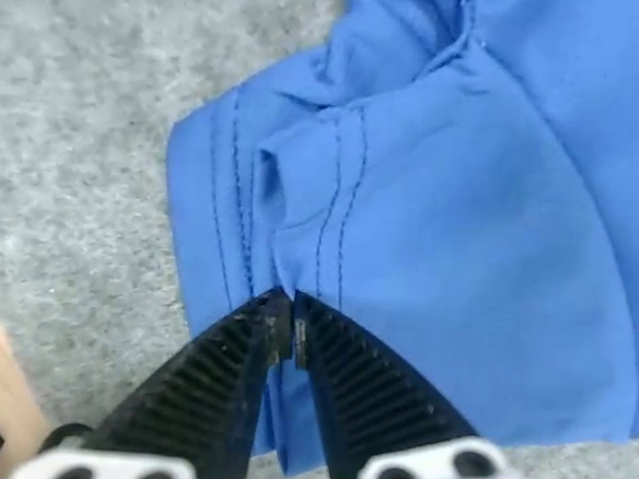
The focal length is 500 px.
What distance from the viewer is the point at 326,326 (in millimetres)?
114

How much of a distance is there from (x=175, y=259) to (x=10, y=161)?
1.63 inches

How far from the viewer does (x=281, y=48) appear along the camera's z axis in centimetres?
10.6

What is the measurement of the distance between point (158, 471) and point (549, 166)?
0.104 metres

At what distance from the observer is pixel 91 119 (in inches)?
4.25

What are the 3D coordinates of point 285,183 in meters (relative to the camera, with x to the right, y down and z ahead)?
(-0.008, -0.013, 0.113)

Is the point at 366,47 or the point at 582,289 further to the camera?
the point at 582,289

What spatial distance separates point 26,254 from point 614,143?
141 mm

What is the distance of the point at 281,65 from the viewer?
10.5 cm

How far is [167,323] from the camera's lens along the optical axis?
13.2 cm

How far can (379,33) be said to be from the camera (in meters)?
0.102

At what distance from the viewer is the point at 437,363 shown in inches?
5.42

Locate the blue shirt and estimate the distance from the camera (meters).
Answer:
[473, 256], 0.127 meters

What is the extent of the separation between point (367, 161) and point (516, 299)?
0.057 m

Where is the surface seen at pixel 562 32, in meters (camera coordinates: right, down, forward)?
(0.052, -0.044, 0.106)

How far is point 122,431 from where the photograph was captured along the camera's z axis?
3.30 inches

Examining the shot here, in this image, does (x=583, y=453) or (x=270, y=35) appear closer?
(x=270, y=35)
